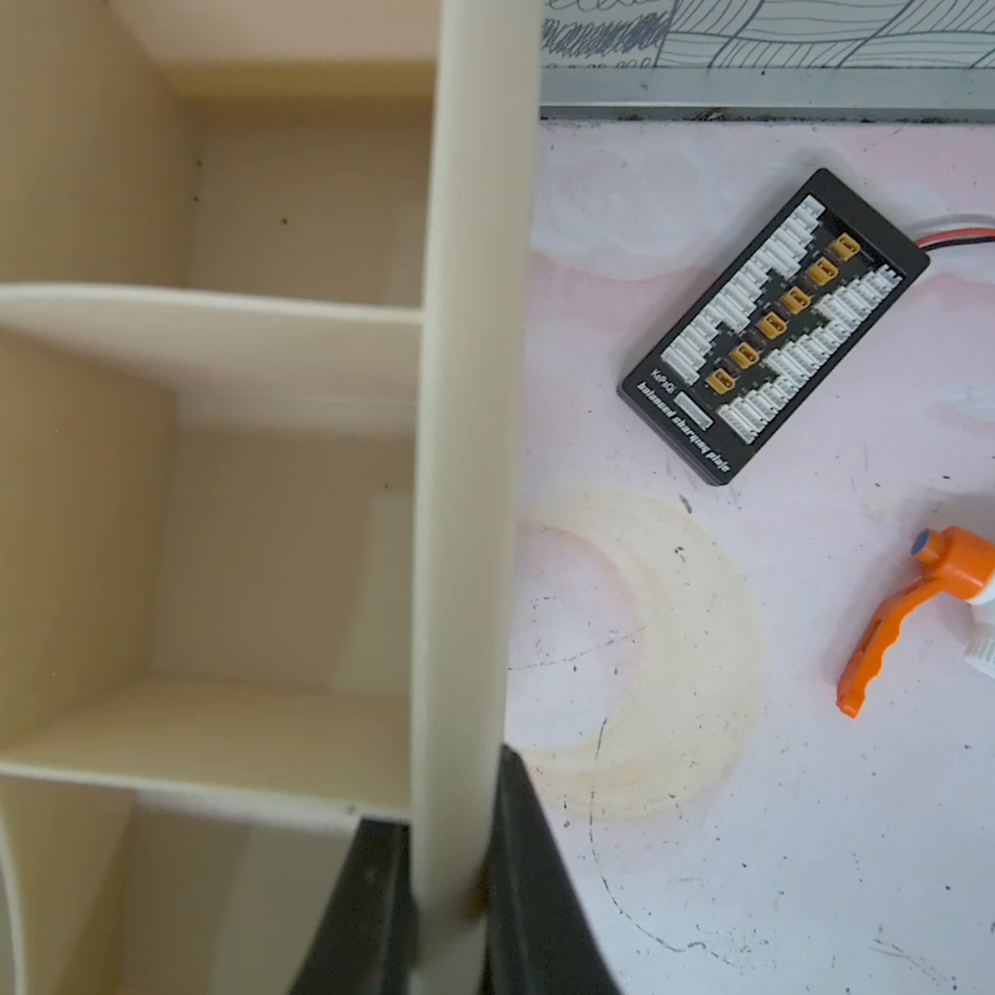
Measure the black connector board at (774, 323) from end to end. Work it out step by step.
Real size ≈ 14.4 cm
Edge pixels: (667, 440), (876, 213)
Size in the image = √((876 − 667)² + (440 − 213)²) = 309 px
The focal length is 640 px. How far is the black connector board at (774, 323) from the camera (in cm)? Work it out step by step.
Depth = focal length × real size / size in the image = 640 × 14.4 / 309 = 29.8 cm
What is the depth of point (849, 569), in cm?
31.6
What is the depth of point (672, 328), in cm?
32.0
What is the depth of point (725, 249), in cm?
33.7
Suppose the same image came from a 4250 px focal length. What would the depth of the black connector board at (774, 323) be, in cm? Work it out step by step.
Depth = focal length × real size / size in the image = 4250 × 14.4 / 309 = 198.1 cm
